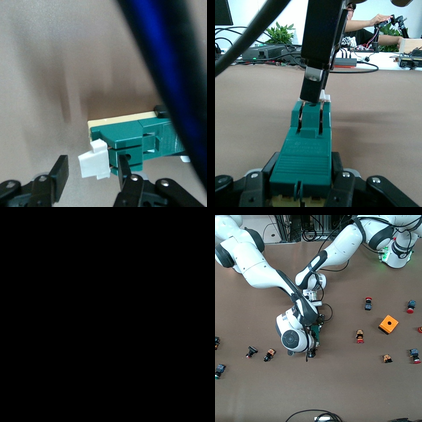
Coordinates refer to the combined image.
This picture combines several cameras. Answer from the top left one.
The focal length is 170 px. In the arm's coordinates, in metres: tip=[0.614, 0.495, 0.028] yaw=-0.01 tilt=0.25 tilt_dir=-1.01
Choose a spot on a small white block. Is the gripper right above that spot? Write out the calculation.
Small white block: pixel (93, 165)
Going straight down, the gripper lands at: (92, 164)
Gap right in the picture ~ 0.001 m
Gap up in the picture ~ 0.009 m
Picture right, in the arm's axes = (cos(yaw), sin(yaw)) = (cos(-0.01), sin(-0.01)) = (1.000, -0.010)
Picture up, in the arm's axes = (-sin(yaw), cos(yaw)) = (0.010, 1.000)
Move = gap right * picture right + gap up * picture up = 0.001 * (1.000, -0.010) + 0.009 * (0.010, 1.000) = (0.001, 0.009) m
New position = tip + move = (0.614, 0.495) + (0.001, 0.009) = (0.615, 0.504) m
Length of the move = sqrt(0.001**2 + 0.009**2) = 0.009 m
Lined up (within 0.02 m)? 0.009 < 0.02, so yes
